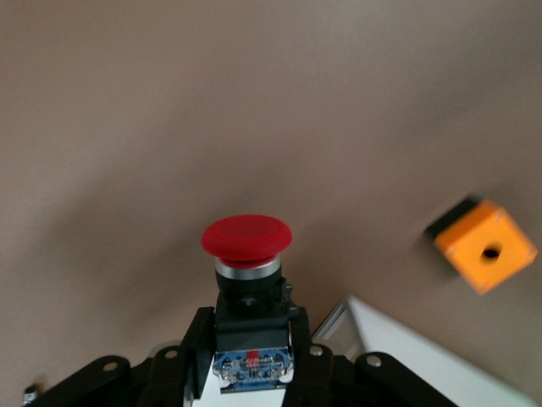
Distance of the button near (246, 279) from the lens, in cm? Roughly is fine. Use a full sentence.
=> The camera is separated from the button near (246, 279) by 13 cm.
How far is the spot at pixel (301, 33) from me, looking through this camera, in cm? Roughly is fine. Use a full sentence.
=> Seen from the camera, the spot at pixel (301, 33) lies at a depth of 36 cm.
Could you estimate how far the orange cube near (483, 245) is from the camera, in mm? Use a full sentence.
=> Looking through the camera, the orange cube near (483, 245) is about 369 mm away.
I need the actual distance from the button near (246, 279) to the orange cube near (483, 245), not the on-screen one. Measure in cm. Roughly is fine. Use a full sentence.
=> A straight line from the button near (246, 279) to the orange cube near (483, 245) would be 34 cm long.
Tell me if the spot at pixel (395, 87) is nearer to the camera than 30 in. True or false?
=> true
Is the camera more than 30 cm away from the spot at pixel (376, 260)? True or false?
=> true
